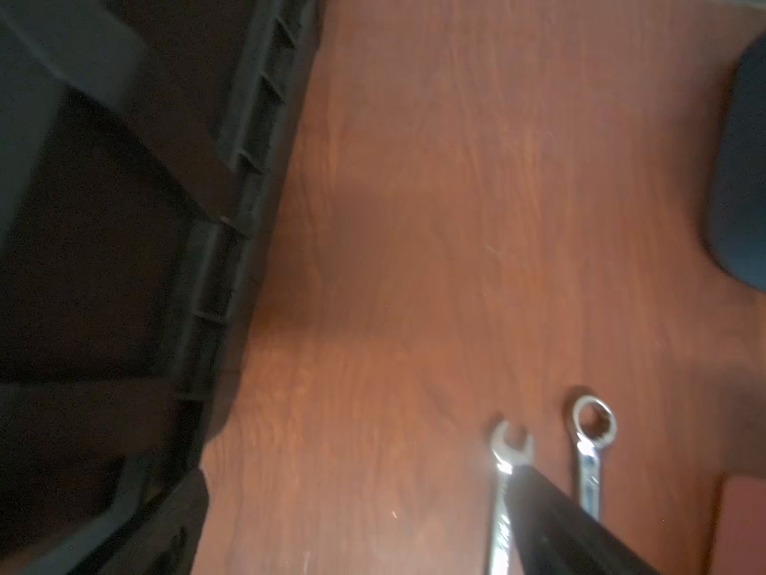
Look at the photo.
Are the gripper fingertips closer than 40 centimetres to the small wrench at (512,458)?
yes
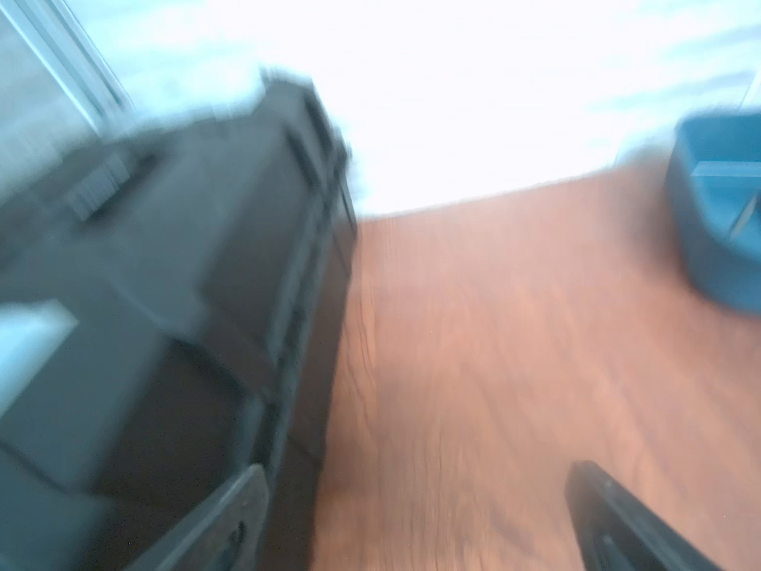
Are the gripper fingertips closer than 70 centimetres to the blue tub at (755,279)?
yes
